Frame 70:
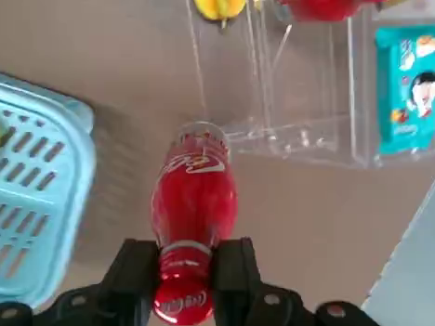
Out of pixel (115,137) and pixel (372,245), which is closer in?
Pixel (115,137).
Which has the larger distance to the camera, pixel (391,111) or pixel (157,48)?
Pixel (157,48).
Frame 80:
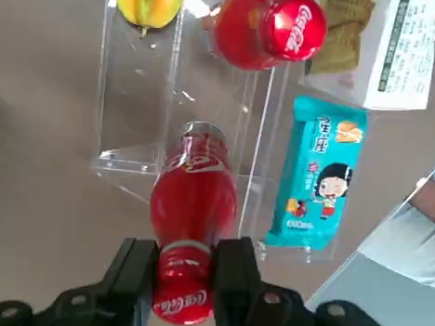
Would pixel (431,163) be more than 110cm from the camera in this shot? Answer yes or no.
No.
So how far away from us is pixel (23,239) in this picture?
Approximately 44.6cm.
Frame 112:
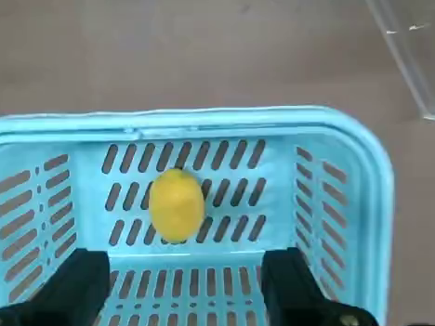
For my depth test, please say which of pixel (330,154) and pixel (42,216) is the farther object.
Pixel (42,216).
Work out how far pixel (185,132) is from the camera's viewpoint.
Approximately 24.8cm.
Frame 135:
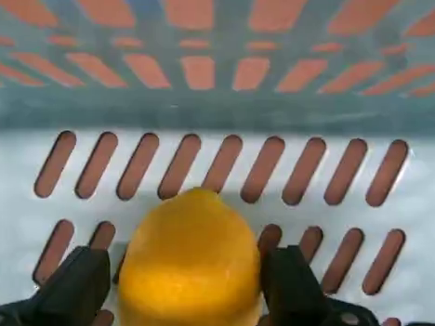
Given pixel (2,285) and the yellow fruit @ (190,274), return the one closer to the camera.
The yellow fruit @ (190,274).
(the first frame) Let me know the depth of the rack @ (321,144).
Approximately 53.5cm.
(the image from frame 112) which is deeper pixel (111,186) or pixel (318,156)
Pixel (111,186).
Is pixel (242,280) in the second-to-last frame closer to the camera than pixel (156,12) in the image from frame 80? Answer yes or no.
No.
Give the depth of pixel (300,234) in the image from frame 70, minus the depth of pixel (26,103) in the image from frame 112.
17.6cm.
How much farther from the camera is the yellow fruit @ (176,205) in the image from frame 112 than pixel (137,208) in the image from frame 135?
19.4cm.
